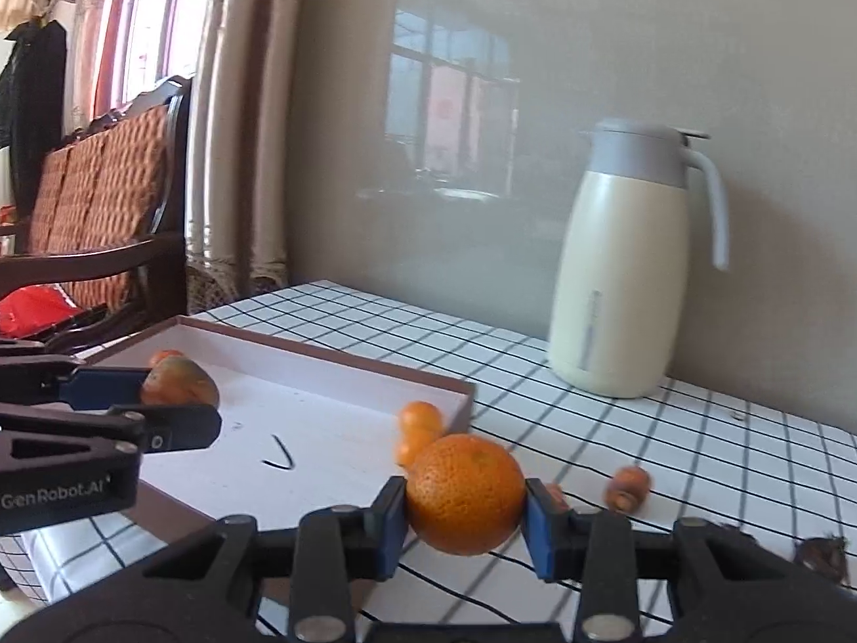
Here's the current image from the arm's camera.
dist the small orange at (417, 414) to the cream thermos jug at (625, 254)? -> 23.8 cm
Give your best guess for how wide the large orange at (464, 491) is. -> 3.2 cm
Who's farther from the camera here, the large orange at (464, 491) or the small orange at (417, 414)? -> the small orange
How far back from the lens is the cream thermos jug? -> 42.4 cm
